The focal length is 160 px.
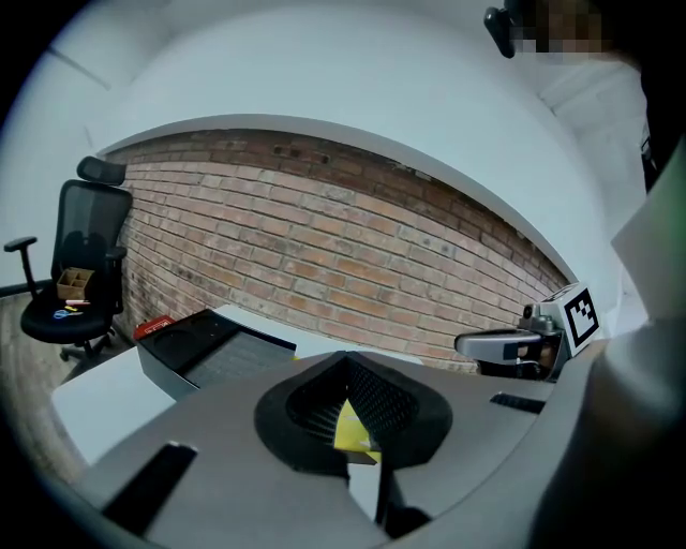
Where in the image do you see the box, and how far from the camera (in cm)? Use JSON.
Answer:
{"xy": [204, 344], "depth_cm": 23.0}

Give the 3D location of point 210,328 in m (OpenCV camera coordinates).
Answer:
(-0.286, 0.118, 0.279)

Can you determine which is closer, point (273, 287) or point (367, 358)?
point (367, 358)

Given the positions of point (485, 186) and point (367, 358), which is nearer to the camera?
point (367, 358)

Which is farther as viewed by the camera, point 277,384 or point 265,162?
point 265,162

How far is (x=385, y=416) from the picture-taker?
0.061 m

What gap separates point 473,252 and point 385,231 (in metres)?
0.395

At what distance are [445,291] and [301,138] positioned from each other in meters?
0.815

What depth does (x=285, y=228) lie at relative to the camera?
54.0 cm

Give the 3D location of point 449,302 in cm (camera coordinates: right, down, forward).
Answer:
(42.5, 11.8, 58.3)

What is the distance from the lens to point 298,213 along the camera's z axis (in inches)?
21.11

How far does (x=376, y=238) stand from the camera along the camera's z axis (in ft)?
1.811

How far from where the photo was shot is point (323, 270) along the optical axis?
55.8 centimetres

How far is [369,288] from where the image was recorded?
568 mm

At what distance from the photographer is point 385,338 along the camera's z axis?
58.8cm

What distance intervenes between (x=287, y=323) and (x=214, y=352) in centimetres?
33.5

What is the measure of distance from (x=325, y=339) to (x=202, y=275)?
0.573 meters

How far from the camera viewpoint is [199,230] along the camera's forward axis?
0.528 m
